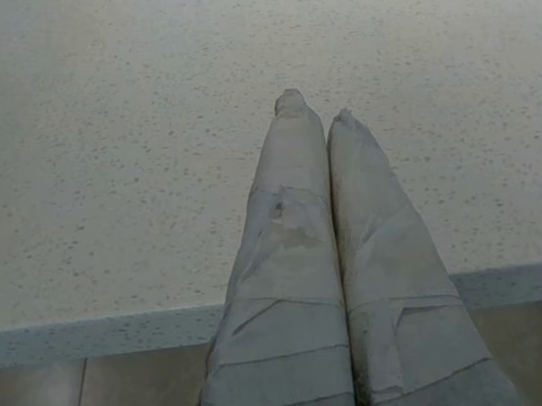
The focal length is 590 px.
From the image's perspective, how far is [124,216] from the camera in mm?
364

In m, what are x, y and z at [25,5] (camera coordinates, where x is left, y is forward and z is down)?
(0.241, 0.565, -0.193)

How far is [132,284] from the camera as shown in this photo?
0.330 metres

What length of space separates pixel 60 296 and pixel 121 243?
4.5 cm

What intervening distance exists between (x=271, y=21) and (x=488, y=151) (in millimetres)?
225

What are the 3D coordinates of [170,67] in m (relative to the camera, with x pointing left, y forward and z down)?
(0.082, 0.467, -0.108)

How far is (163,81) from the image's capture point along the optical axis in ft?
1.496

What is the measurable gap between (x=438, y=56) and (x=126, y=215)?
26.1cm

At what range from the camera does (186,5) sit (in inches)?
20.99

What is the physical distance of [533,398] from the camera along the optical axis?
3.756ft

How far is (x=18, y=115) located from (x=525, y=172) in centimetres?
36.2

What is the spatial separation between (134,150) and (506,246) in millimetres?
246

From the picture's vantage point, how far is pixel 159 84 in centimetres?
45.3

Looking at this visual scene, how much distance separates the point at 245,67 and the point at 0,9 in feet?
0.917

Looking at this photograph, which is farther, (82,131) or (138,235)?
(82,131)

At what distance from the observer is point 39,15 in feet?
1.805

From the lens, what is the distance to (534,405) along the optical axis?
3.731ft

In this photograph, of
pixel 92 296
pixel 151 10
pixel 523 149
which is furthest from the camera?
pixel 151 10

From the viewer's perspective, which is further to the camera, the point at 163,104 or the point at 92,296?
the point at 163,104

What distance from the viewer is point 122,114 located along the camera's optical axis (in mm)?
432

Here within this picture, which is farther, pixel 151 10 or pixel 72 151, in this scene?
pixel 151 10

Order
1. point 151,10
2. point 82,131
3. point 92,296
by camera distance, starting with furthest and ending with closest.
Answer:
point 151,10
point 82,131
point 92,296

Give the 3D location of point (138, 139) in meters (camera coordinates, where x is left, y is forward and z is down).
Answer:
(0.093, 0.411, -0.044)
